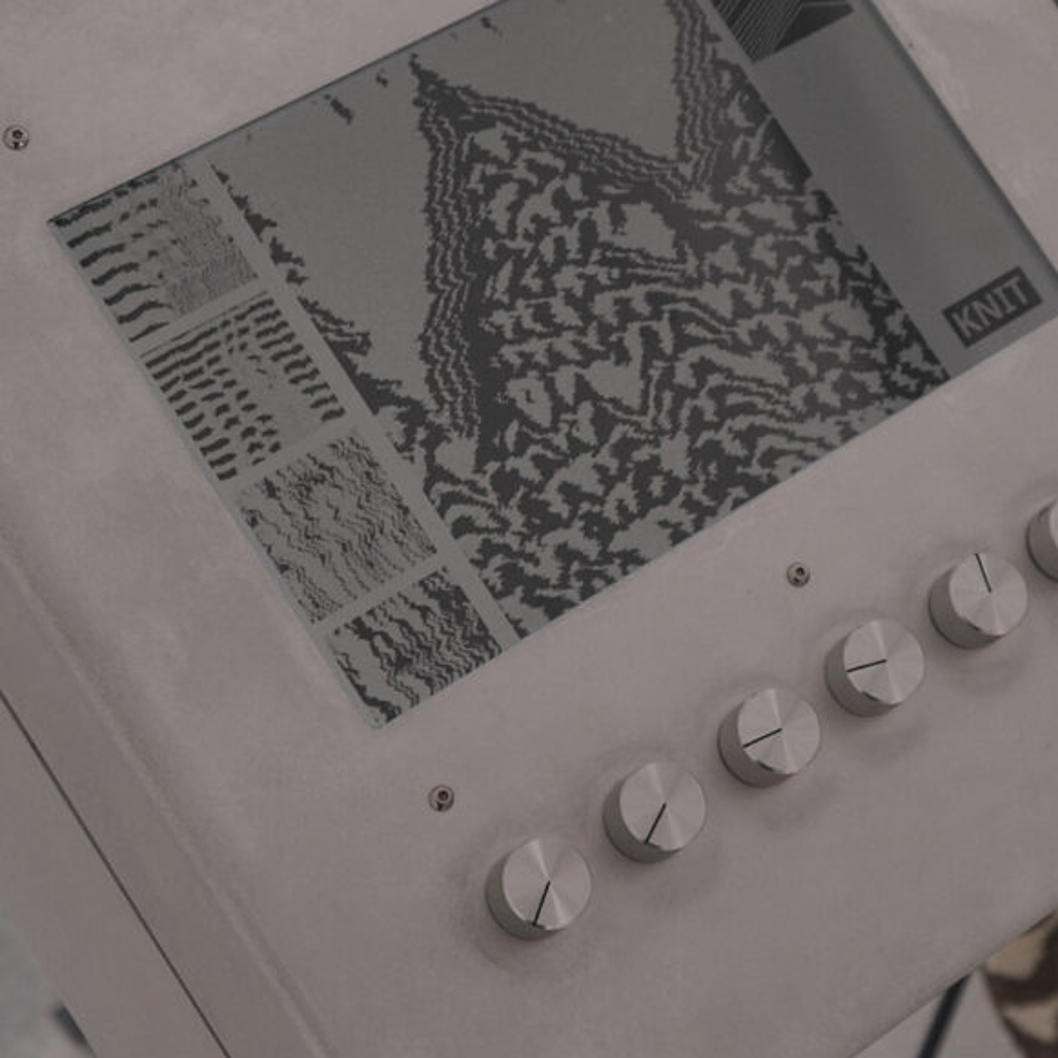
how long is the display screen at (558, 288)
A: 185 mm B: 92 mm C: 374 mm
A: 185 mm
What's the camera depth reading for the display screen at (558, 288)?
A: 765 mm B: 1545 mm
A: 765 mm
